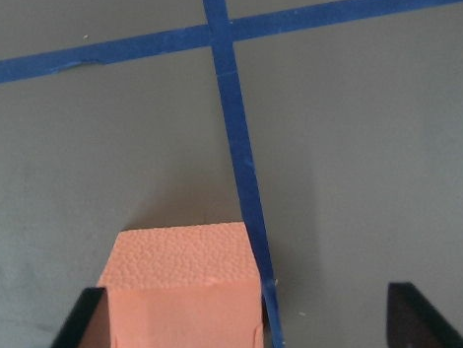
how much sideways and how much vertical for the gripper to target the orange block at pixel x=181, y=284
Left 2.2 centimeters; up 0.5 centimeters

